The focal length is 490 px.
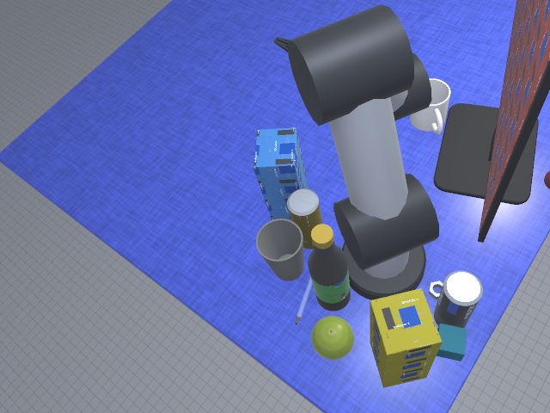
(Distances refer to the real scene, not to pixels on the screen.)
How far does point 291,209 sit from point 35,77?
2.21 meters

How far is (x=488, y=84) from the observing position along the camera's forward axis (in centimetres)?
103.4

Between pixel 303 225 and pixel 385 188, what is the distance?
0.21m

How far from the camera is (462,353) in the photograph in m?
0.73

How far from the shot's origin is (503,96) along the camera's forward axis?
78.7cm

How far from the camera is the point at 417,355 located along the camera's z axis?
2.040 feet

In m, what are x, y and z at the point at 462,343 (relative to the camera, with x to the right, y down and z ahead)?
(0.285, 0.208, 0.736)

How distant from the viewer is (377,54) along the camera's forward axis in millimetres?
550

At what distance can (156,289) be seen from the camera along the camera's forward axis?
5.752ft

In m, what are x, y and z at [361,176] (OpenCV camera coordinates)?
(0.115, -0.039, 0.646)

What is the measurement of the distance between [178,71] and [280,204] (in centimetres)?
54.2

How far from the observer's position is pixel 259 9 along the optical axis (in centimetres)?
129.4

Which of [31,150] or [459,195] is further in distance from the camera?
[31,150]

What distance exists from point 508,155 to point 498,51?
0.63 m

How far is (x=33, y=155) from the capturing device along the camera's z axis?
115.4 centimetres

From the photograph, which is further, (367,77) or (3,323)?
(3,323)

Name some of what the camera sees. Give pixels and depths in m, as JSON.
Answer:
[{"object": "block", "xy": [452, 342], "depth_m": 0.740}, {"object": "can", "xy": [458, 298], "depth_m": 0.679}, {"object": "bottle", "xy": [328, 270], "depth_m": 0.708}, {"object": "box", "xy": [403, 337], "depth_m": 0.597}]

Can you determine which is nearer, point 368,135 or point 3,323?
point 368,135
